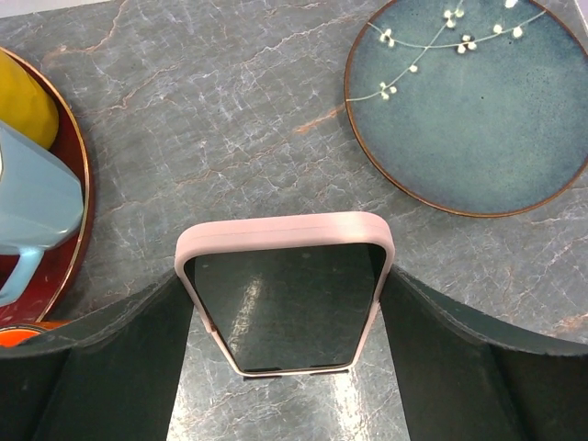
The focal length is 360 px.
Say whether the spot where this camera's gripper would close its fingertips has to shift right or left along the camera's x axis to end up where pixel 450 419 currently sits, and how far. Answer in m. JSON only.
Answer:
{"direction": "right", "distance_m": 0.038}

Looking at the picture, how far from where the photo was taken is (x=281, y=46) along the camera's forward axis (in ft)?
1.082

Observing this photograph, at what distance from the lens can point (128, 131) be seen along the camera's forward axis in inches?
12.26

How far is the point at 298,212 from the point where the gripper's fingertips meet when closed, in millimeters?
153

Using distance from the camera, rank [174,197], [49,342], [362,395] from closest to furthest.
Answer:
[49,342], [362,395], [174,197]

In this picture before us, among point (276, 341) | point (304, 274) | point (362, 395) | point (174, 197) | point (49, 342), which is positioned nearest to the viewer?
point (49, 342)

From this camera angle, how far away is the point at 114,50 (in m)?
0.327

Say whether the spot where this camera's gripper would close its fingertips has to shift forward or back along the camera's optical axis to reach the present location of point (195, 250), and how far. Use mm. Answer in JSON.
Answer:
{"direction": "back", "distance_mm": 36}

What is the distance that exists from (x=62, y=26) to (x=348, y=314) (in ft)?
1.213

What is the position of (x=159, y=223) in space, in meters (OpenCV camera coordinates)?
(-0.110, 0.002, 0.296)

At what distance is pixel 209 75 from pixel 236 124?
0.054 m

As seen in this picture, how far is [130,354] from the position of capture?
87 mm

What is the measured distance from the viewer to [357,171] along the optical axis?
0.307m

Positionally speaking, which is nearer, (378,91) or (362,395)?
(362,395)

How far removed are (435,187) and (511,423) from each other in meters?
0.245

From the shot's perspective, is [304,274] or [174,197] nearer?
[304,274]

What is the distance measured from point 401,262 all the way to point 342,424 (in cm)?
13.2

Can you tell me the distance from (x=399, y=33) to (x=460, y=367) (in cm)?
31.6

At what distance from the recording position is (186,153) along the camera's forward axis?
1.011 feet

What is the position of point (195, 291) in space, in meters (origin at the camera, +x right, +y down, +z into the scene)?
(-0.036, 0.026, 0.132)

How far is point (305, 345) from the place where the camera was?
18.5cm

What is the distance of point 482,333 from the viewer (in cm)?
7.7

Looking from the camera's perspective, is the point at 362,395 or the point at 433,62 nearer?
the point at 362,395

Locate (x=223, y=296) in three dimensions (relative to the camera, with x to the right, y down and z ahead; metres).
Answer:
(-0.026, 0.028, 0.136)

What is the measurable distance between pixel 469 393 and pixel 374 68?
0.291 metres

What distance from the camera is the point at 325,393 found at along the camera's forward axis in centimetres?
27.3

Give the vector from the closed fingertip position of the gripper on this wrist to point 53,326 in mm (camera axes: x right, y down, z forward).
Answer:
(-137, 40, 57)
